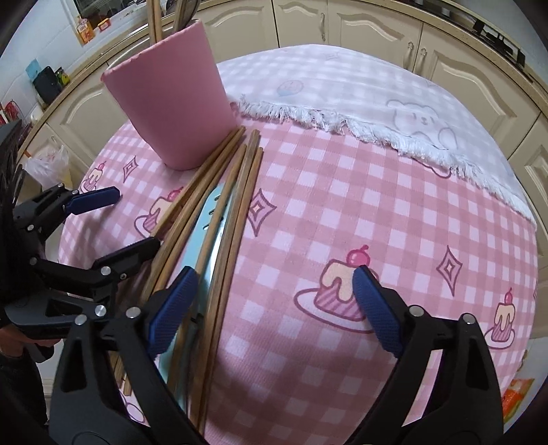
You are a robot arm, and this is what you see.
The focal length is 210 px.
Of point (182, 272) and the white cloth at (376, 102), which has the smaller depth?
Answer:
Should be point (182, 272).
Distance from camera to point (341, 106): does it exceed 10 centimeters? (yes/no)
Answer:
Yes
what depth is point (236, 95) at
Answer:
20.3 centimeters.
